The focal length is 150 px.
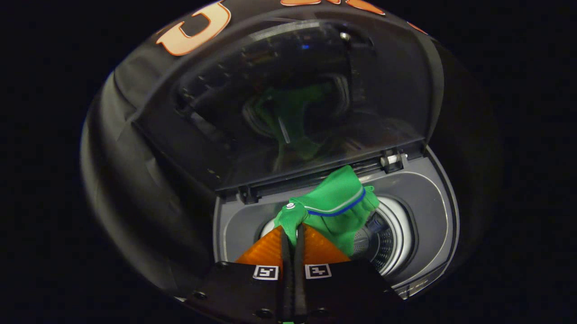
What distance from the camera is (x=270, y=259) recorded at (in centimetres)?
8.1

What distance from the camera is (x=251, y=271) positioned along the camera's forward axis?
60 mm

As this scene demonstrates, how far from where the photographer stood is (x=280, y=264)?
0.076m

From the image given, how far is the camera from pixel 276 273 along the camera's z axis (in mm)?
61

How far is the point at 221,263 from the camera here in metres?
0.063

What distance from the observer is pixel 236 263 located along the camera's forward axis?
6.6 centimetres

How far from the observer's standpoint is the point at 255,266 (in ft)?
0.216

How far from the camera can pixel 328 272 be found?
59mm
